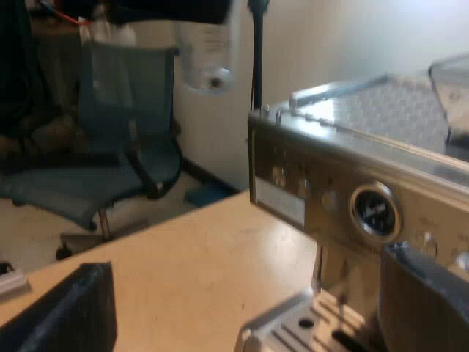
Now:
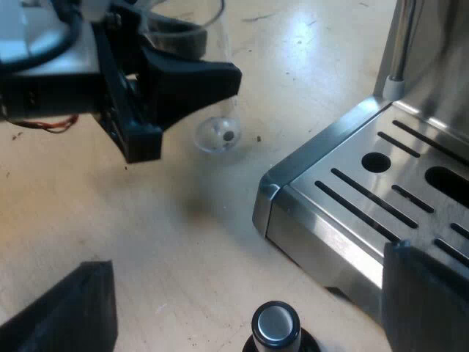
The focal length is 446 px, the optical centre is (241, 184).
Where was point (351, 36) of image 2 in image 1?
[308, 249]
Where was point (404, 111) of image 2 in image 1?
[325, 297]
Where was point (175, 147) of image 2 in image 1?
[189, 305]
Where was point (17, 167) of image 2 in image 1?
hidden
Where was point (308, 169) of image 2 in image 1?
[268, 323]
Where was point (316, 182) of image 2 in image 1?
[271, 330]
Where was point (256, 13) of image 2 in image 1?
[250, 227]
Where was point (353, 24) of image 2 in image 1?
[310, 242]
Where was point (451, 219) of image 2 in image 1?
out of view
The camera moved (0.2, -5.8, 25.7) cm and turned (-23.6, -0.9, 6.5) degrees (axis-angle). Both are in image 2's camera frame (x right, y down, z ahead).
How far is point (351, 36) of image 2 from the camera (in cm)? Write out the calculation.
Match in image 1: (308, 249)
Lens distortion: small
Without the rotation = (308, 249) rotated by (23.6, 0.9, -6.5) degrees = (314, 53)
Disparity in x = 314 − 351 = -37 px
Pixels from centre = 314 − 241 = 73 px
Depth = (focal length × move right − pixels from centre × move ahead) ÷ disparity = (446 × 0.2 − 73 × 25.7) ÷ (-37) = (89.2 − 1876.1) ÷ (-37) = -1786.9 ÷ (-37) = 48.3 cm
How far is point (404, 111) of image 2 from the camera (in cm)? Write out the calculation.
Match in image 1: (325, 297)
Lens distortion: small
Without the rotation = (325, 297) rotated by (23.6, 0.9, -6.5) degrees = (333, 100)
Disparity in x = 333 − 404 = -71 px
Pixels from centre = 333 − 241 = 92 px
Depth = (focal length × move right − pixels from centre × move ahead) ÷ disparity = (446 × 0.2 − 92 × 25.7) ÷ (-71) = (89.2 − 2364.4) ÷ (-71) = -2275.2 ÷ (-71) = 32.0 cm
